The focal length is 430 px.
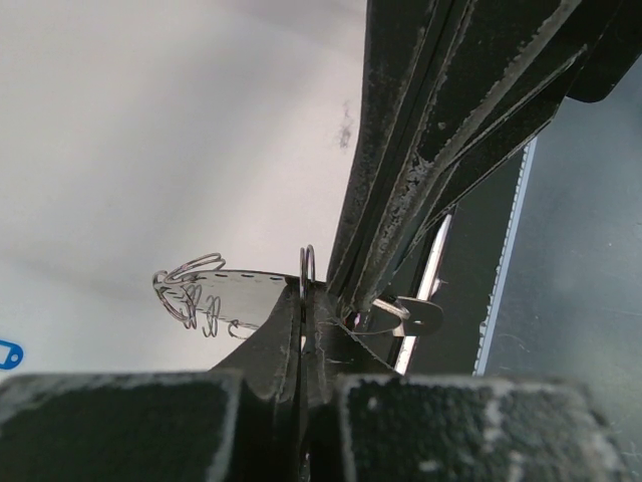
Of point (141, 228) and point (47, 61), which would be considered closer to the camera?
point (141, 228)

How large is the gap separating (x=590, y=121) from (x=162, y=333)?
1.770 ft

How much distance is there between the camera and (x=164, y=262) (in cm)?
40.7

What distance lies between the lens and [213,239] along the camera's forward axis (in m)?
0.42

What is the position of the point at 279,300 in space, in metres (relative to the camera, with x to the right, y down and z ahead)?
(-0.013, 0.018, 0.130)

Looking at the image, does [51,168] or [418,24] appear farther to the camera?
[51,168]

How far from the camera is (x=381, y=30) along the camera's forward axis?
0.260 feet

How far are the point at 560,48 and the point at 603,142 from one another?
1.665 ft

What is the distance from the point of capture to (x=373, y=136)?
8.7 centimetres

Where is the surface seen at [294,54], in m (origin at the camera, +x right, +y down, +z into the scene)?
(-0.032, -0.223, 0.516)

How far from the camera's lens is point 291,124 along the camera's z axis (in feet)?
1.58

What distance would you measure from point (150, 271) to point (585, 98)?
373 millimetres

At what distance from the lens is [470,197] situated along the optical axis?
46.6 centimetres

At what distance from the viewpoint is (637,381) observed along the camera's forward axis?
1.358 ft

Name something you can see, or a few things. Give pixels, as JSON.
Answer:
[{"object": "keyring", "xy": [190, 264]}]

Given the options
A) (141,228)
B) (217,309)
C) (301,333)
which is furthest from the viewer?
(141,228)

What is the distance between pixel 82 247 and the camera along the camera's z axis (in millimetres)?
403

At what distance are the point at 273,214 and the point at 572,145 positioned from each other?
358 mm
